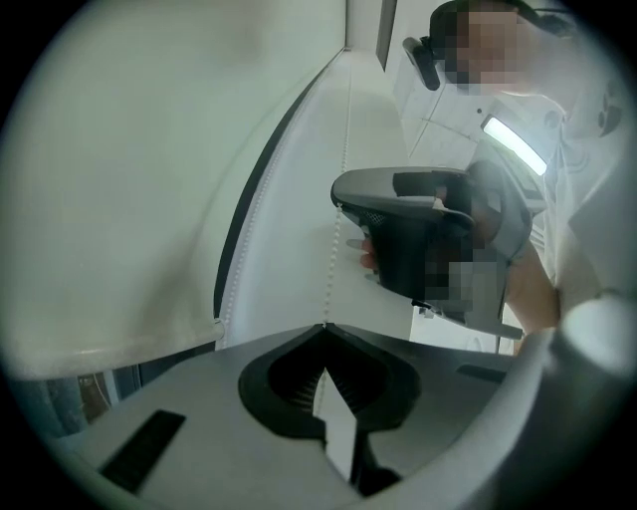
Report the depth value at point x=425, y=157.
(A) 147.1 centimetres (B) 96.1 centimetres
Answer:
(A) 147.1 centimetres
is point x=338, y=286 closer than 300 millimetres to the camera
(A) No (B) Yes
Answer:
(B) Yes
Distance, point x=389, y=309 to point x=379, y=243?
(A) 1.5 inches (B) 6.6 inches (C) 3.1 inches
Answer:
(C) 3.1 inches
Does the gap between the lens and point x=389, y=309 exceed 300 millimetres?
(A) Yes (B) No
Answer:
(B) No
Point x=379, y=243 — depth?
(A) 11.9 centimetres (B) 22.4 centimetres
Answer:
(A) 11.9 centimetres
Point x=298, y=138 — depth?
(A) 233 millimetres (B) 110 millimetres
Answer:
(A) 233 millimetres
